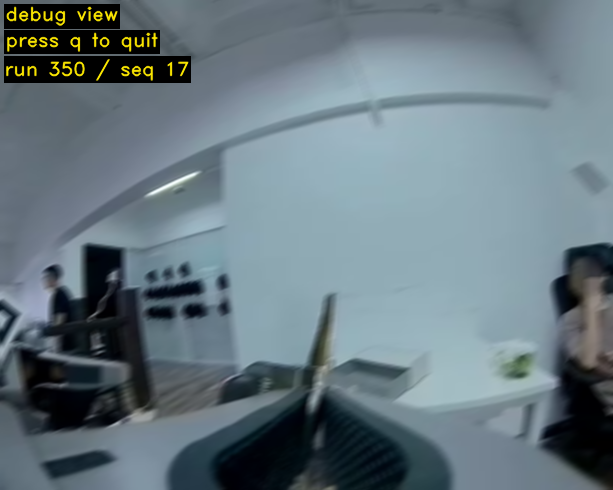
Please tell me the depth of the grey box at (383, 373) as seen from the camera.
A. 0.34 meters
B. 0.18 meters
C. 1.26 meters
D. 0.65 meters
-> D.
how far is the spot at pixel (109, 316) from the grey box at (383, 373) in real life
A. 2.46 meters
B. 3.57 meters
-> A.
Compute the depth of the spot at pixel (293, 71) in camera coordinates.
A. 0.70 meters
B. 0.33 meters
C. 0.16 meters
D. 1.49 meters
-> D.
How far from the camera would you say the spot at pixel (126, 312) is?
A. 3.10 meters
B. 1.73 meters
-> B.
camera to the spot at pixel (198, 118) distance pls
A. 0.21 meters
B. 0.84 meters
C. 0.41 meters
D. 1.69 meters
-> D.
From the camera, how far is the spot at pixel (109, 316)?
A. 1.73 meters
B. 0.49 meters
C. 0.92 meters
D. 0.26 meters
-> A.
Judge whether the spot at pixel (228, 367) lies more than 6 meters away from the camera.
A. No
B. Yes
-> A.
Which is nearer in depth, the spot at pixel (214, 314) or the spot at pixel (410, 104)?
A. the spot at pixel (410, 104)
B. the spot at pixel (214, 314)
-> A.
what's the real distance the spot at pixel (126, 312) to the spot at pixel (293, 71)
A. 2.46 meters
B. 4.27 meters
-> A.
